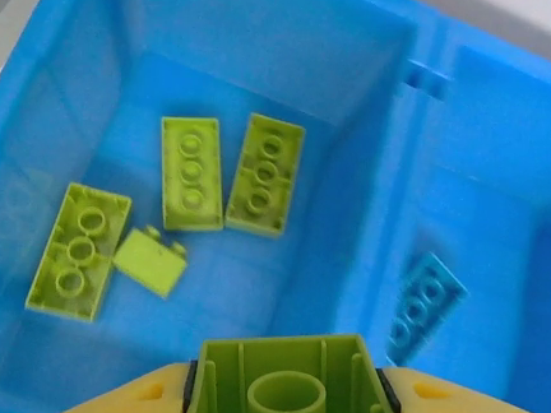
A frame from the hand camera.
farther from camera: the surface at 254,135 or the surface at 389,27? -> surface at 254,135
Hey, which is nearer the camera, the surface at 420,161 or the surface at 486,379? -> surface at 420,161
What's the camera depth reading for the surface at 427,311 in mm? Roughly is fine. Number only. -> 281
